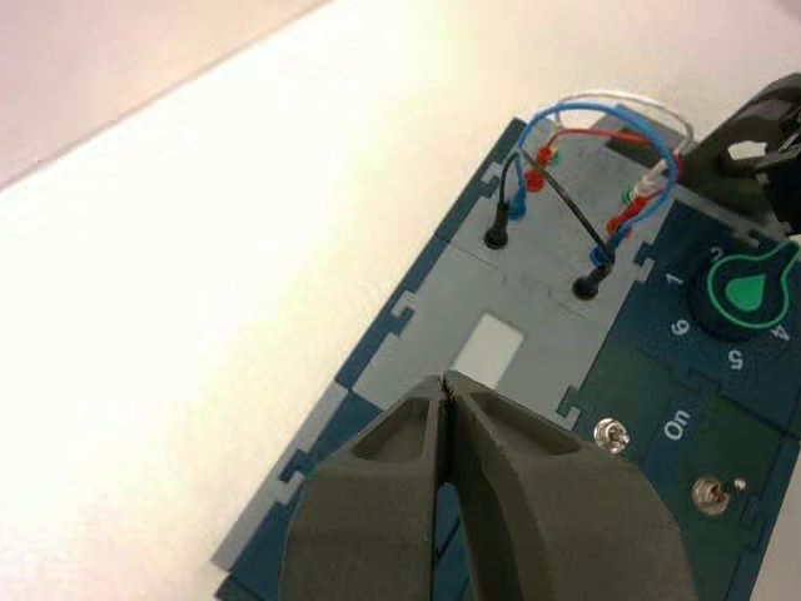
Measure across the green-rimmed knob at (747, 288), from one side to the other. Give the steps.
True size ≈ 4.3 cm
Opposite edges: (739, 254), (757, 332)
Apparent size = √((757 - 739)² + (332 - 254)²) = 80 px
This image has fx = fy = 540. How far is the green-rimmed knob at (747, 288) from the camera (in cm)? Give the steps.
Depth = focal length × true size / apparent size = 540 × 4.3 / 80 = 29.0 cm
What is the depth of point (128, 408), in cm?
35.3
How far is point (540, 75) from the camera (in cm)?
46.4
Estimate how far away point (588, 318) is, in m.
0.293
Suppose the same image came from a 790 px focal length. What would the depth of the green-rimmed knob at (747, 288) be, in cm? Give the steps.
Depth = focal length × true size / apparent size = 790 × 4.3 / 80 = 42.5 cm
